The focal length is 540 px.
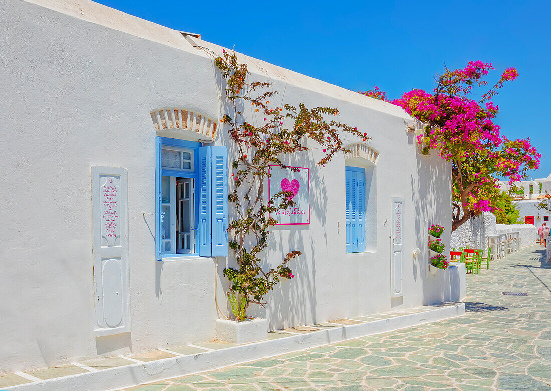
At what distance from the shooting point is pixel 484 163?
1166 cm

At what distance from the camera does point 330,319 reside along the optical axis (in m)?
8.88

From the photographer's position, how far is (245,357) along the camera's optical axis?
6.54 metres

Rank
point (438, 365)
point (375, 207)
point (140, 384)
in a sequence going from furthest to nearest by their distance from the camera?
point (375, 207)
point (438, 365)
point (140, 384)

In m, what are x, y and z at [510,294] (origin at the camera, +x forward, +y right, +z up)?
(14.08, 6.18, -2.60)

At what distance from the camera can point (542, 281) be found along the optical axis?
1686 cm

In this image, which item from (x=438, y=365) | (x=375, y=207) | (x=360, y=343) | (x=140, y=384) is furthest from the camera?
(x=375, y=207)

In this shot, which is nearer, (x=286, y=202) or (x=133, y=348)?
(x=133, y=348)

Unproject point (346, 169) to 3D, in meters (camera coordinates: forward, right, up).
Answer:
(9.62, 1.27, 0.46)

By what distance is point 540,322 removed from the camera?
9.78m

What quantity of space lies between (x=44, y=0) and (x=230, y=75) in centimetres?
257

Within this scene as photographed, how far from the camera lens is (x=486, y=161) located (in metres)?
11.6

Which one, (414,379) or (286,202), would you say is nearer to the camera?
(414,379)

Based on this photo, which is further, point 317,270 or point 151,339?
point 317,270

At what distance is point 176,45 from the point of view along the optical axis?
6.78 m

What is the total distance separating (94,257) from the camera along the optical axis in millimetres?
5609

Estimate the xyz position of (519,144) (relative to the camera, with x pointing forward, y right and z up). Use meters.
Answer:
(11.26, 5.13, 1.08)

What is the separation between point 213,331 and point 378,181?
458 centimetres

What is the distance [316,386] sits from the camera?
566 cm

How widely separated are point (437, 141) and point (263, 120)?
484cm

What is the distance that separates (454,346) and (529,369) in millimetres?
1417

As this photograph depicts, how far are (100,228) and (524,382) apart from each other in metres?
4.91

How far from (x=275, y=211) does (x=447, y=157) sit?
5.21 metres
